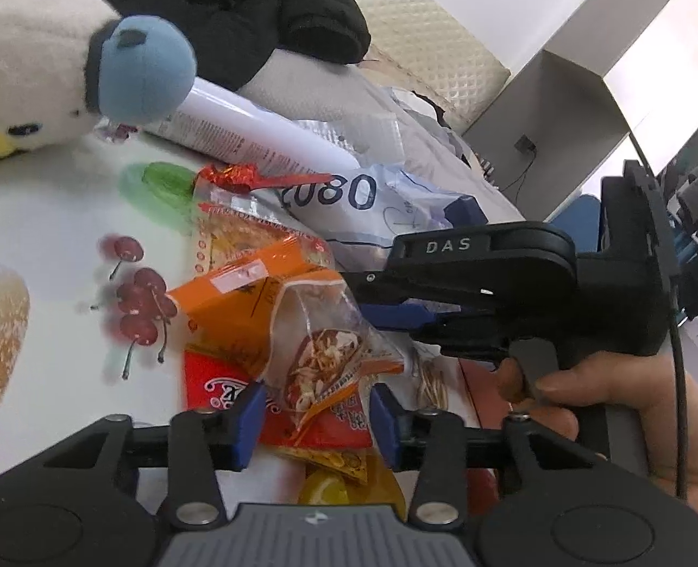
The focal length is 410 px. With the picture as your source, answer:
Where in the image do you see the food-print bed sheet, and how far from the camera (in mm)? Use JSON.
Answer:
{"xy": [20, 212], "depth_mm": 159}

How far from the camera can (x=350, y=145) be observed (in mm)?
450

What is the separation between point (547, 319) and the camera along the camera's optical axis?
0.159 meters

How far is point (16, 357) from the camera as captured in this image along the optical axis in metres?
0.118

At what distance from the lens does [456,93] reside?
173.9cm

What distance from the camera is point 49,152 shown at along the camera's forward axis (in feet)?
0.652

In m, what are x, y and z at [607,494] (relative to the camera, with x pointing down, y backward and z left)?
(0.038, -0.057, -0.049)

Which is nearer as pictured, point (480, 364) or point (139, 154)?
point (139, 154)

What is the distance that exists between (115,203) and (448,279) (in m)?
0.193

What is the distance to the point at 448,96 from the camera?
1.745 metres

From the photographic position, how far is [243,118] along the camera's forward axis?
29.9cm

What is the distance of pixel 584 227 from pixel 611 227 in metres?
1.774

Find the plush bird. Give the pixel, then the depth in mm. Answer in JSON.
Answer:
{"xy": [26, 70], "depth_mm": 127}

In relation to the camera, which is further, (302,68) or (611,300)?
(302,68)

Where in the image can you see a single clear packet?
[324, 359]

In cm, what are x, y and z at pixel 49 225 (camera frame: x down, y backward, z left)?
(-3.2, -16.8, 15.5)

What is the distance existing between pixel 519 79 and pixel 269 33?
174.7cm

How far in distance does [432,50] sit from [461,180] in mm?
1221

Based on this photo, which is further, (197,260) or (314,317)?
(197,260)

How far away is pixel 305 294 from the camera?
174mm
